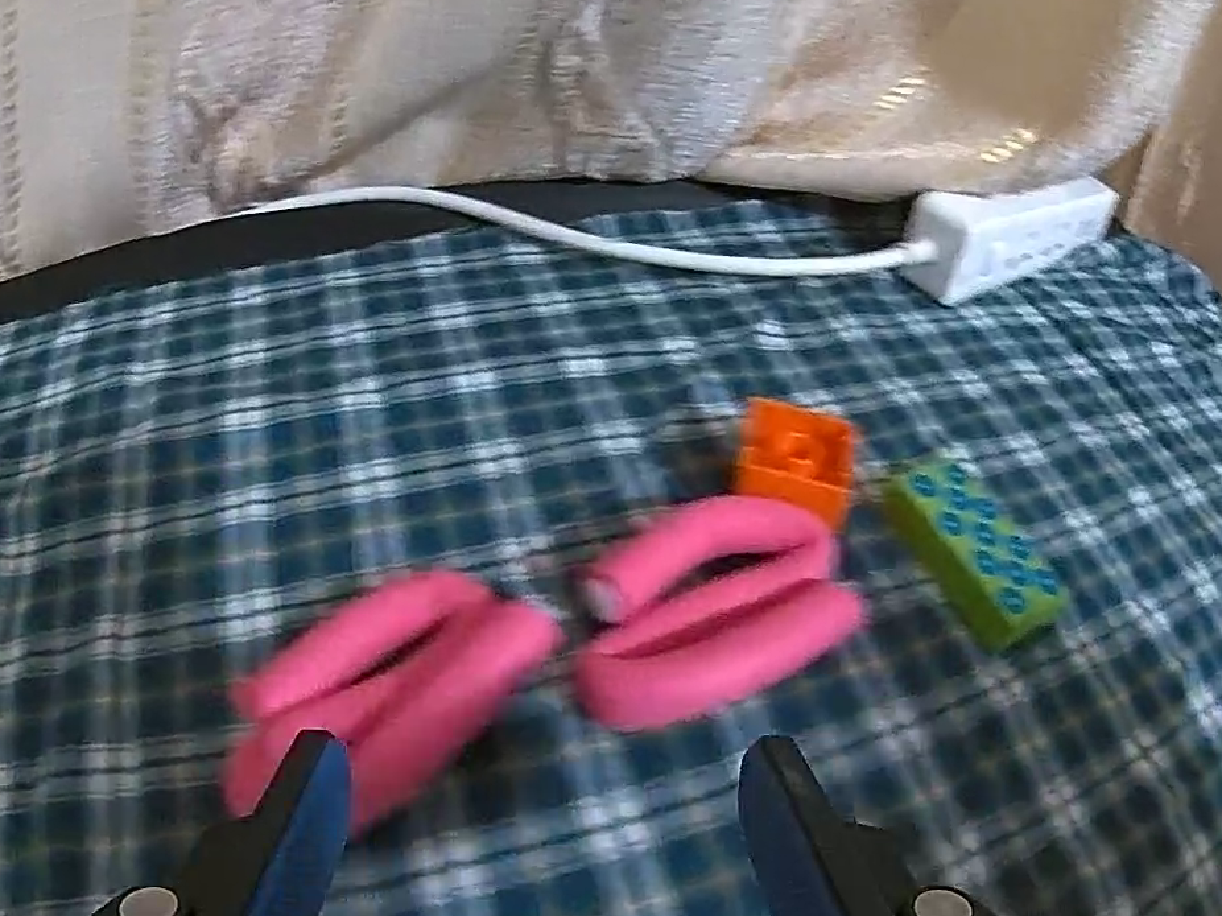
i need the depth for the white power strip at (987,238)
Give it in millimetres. Roughly 299 millimetres.
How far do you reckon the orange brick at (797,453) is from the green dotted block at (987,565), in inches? That's roughly 2.6 inches.
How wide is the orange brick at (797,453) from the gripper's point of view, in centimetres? 3.3 centimetres or so.
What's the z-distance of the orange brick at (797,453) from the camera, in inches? 9.0 inches from the camera.
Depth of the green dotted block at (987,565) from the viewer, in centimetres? It's roughly 20.5 centimetres from the lens.
